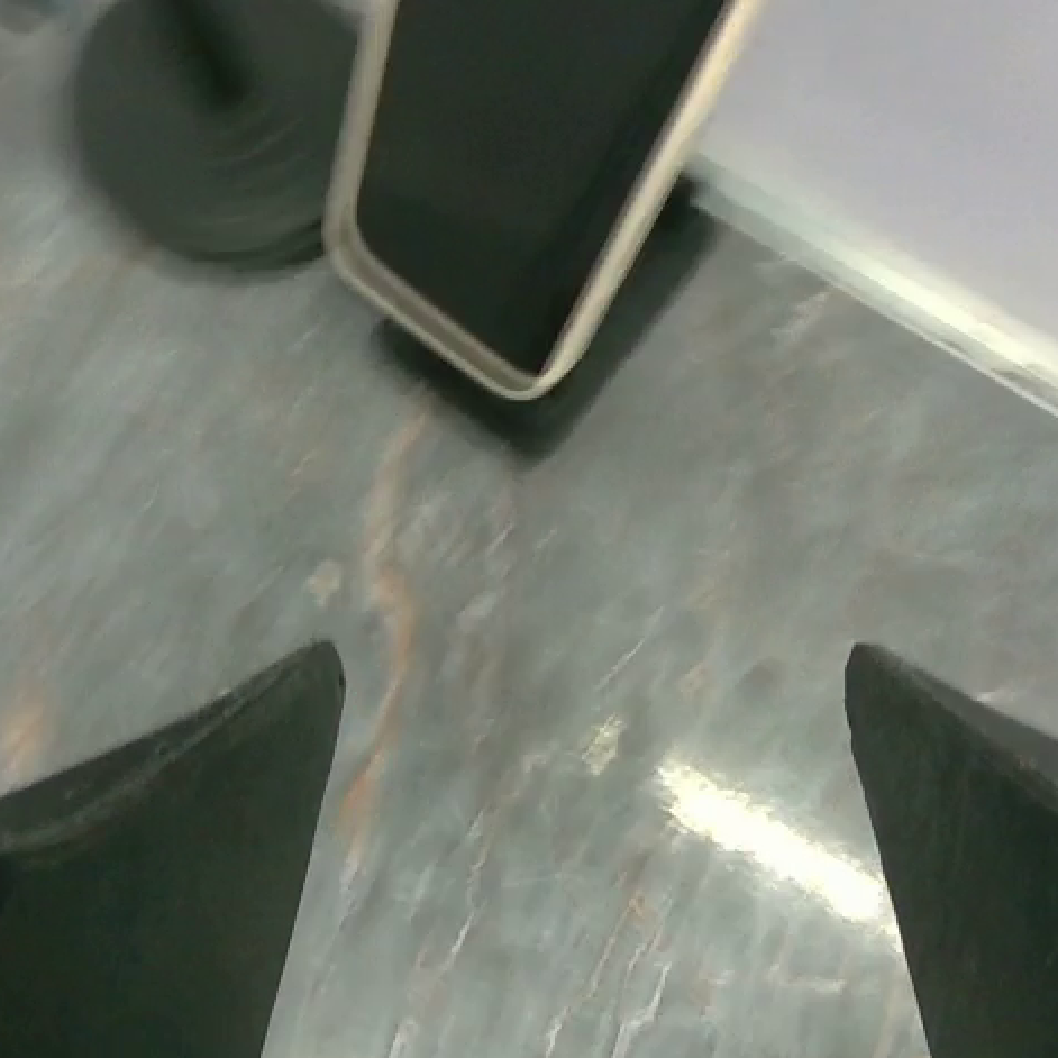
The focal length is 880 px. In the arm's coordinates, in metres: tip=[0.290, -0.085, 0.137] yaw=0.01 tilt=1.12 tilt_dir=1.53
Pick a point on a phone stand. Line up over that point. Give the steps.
Phone stand: at (183, 117)
Where the gripper would land: (560, 711)
Gap right in the image ≈ -0.125 m
Gap up in the image ≈ 0.189 m
Image right, in the arm's axes = (cos(yaw), sin(yaw)) = (cos(0.01), sin(0.01)) = (1.000, 0.010)
Image up, in the arm's axes = (-sin(yaw), cos(yaw)) = (-0.010, 1.000)
Move = gap right × image right + gap up × image up = -0.125 × (1.000, 0.010) + 0.189 × (-0.010, 1.000) = (-0.127, 0.188) m
New position = tip + move = (0.290, -0.085) + (-0.127, 0.188) = (0.163, 0.103) m
Length of the move = √((-0.127)² + 0.188²) = 0.227 m
Lined up before the move (within 0.02 m)? 0.227 ≥ 0.02, so no
